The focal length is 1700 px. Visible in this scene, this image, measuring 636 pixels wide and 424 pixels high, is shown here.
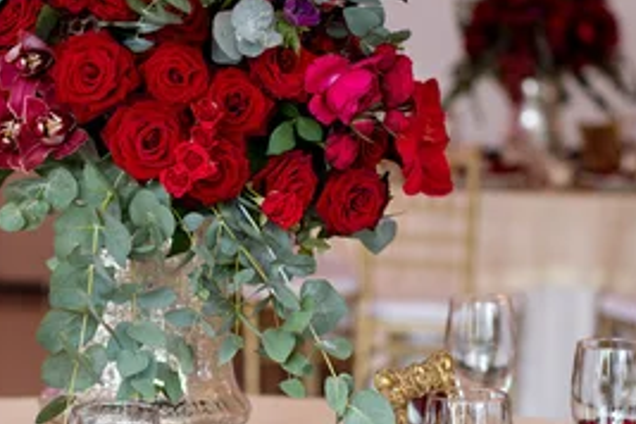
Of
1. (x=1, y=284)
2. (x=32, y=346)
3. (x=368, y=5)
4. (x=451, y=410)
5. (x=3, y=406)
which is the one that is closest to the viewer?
(x=451, y=410)

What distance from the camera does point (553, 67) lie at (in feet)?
18.5

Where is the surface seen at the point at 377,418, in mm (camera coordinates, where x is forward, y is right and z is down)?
(1417, 50, 171)

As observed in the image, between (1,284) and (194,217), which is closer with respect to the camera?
(194,217)

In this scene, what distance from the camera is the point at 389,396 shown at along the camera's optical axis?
1452mm

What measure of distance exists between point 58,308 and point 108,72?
0.68 feet

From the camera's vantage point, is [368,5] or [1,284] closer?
[368,5]

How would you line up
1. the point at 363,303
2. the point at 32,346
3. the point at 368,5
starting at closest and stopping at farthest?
the point at 368,5, the point at 363,303, the point at 32,346

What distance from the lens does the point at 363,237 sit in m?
1.61

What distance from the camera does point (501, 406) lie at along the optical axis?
4.25 feet

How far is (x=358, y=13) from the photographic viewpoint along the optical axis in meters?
1.53

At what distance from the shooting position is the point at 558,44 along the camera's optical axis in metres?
5.60

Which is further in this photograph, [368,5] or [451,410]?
[368,5]

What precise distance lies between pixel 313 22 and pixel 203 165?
0.56 ft

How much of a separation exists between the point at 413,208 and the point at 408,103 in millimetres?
3681

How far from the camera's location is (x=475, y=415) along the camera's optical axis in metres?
1.28

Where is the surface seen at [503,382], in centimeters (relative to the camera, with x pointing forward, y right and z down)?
(206, 22, 21)

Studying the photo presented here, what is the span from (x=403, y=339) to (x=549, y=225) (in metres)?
0.88

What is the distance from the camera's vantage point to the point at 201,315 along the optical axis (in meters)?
1.51

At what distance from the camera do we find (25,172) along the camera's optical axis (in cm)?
149

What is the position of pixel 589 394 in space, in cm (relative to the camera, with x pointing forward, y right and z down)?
(158, 25, 17)

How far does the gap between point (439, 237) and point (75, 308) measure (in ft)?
12.4

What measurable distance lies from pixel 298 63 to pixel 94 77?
178 millimetres
